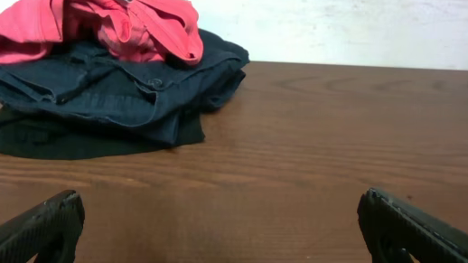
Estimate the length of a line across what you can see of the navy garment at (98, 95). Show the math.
Actual size ≈ 30.4 cm
Opposite edges: (4, 104), (240, 82)
Apparent size = √((240 − 4)² + (104 − 82)²) = 237 px
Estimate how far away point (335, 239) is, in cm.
27.7
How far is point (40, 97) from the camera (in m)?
0.292
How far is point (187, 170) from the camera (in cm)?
34.0
